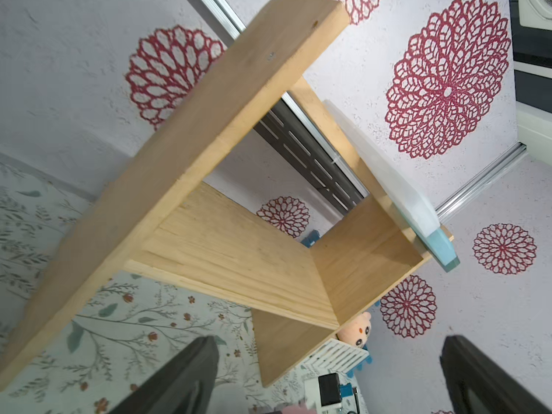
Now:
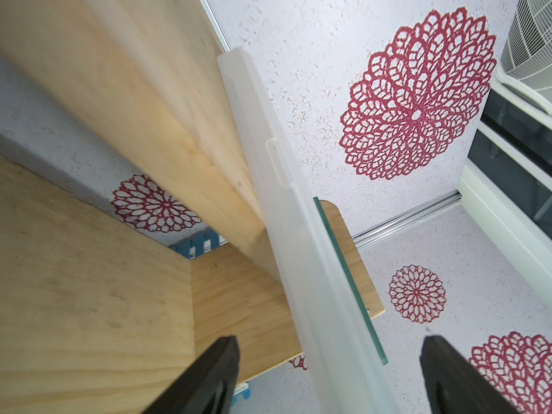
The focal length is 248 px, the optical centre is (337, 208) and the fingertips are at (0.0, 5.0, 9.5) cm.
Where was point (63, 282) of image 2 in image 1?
[262, 249]
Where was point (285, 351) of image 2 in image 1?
[388, 280]
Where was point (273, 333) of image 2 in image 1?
[377, 272]
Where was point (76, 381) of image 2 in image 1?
[283, 293]
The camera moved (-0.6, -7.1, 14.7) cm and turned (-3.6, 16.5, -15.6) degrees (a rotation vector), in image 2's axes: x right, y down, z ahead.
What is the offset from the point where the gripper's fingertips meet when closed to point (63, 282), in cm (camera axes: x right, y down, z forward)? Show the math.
Match in image 1: (262, 249)
Lens distortion: small
Corrected for the turn = (262, 249) rotated by (3.6, -16.5, 15.6) degrees = (168, 203)
Shift in x = 168 - 63 = 105 px
Pixels from centre = 168 - 337 = -169 px
Depth = (focal length · move right - pixels from centre · move ahead) / shift = (248 · (-0.6) - (-169) · 14.7) / 105 = (-148.8 - (-2484.3)) / 105 = 2335.5 / 105 = 22.2 cm
Right of the camera ≈ -24.6 cm
Down from the camera ≈ 6.2 cm
Offset = (right, down, depth) - fingertips = (-24.6, 6.2, 22.2) - (0.0, 5.0, 9.5) = (-24.6, 1.2, 12.7) cm
If I closed now, would that point be between the fingertips? no
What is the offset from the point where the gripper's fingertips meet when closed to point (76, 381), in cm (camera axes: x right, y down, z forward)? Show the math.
Match in image 1: (283, 293)
Lens distortion: small
Corrected for the turn = (283, 293) rotated by (3.6, -16.5, 15.6) degrees = (181, 256)
Shift in y = 256 - 381 = -125 px
Pixels from centre = 256 - 208 = 48 px
Depth = (focal length · move down - pixels from centre · move ahead) / shift = (248 · (-7.1) - 48 · 14.7) / (-125) = (-1760.8 - 705.6) / (-125) = -2466.4 / (-125) = 19.7 cm
Right of the camera ≈ -20.8 cm
Down from the camera ≈ 13.0 cm
Offset = (right, down, depth) - fingertips = (-20.8, 13.0, 19.7) - (0.0, 5.0, 9.5) = (-20.8, 8.0, 10.2) cm
If I closed now, would that point be between the fingertips? no
